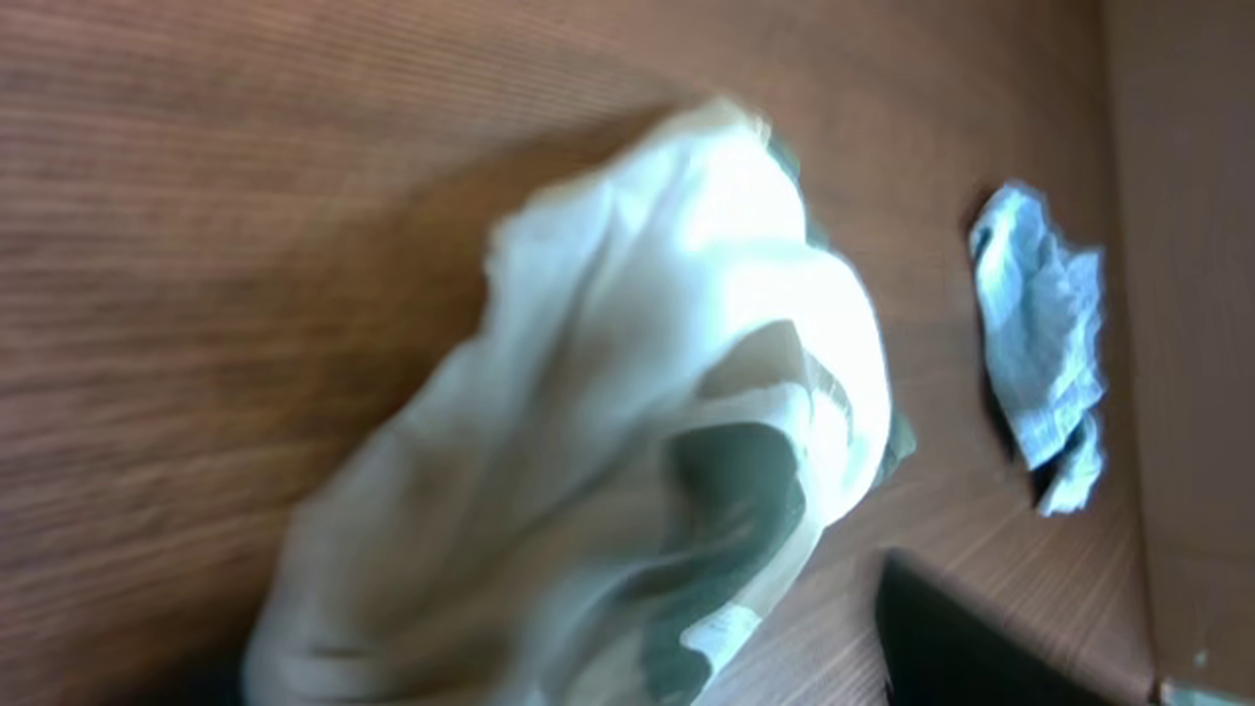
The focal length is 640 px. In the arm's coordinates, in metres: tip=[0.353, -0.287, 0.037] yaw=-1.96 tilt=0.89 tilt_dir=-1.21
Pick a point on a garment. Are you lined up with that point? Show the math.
Garment: at (628, 432)
Going straight down, the gripper lands at: (524, 551)
Error right in the picture ≈ 0.017 m
Error up in the picture ≈ 0.022 m
Picture right, in the arm's axes = (cos(yaw), sin(yaw)) = (cos(-1.96), sin(-1.96)) = (-0.379, -0.925)
Picture up, in the arm's axes = (-sin(yaw), cos(yaw)) = (0.925, -0.379)
Move = error right · picture right + error up · picture up = 0.017 · (-0.379, -0.925) + 0.022 · (0.925, -0.379) = (0.014, -0.024) m
New position = tip + move = (0.353, -0.287) + (0.014, -0.024) = (0.367, -0.311) m
Length of the move = √(0.014² + (-0.024)²) = 0.028 m
Lined up (within 0.02 m)? 0.028 ≥ 0.02, so no
